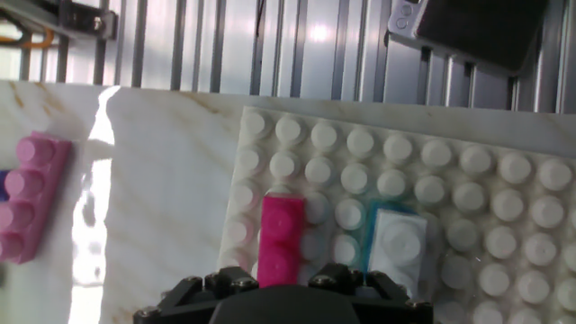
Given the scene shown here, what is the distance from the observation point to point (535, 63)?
0.378 metres

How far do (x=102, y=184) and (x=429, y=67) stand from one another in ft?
1.113

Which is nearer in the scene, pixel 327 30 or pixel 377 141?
pixel 377 141

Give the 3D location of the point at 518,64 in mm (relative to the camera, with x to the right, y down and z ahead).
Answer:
(203, -84, 364)

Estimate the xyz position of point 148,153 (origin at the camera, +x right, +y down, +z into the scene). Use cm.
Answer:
(-14.0, -0.5, 40.3)

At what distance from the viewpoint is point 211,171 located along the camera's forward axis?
1.305ft

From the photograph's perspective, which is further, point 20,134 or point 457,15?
point 20,134

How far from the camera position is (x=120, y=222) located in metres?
0.405

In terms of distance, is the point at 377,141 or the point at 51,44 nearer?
the point at 377,141

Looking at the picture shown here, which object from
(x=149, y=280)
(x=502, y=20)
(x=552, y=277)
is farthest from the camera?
(x=149, y=280)

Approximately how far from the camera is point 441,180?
13.56 inches

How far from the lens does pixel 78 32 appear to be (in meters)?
0.391

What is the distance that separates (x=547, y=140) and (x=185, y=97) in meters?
0.342

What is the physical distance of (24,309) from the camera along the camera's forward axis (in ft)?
1.357

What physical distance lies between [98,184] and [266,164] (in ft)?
0.585

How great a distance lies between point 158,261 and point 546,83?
15.93 inches

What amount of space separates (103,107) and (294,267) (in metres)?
0.254

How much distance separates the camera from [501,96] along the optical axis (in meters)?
0.380

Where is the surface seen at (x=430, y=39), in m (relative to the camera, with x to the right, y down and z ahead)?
(0.127, -0.108, 0.369)

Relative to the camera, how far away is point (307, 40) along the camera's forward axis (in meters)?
0.394

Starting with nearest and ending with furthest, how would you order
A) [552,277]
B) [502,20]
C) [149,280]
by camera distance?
[552,277]
[502,20]
[149,280]

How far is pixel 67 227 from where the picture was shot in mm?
410

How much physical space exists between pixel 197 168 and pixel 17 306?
23.5 cm
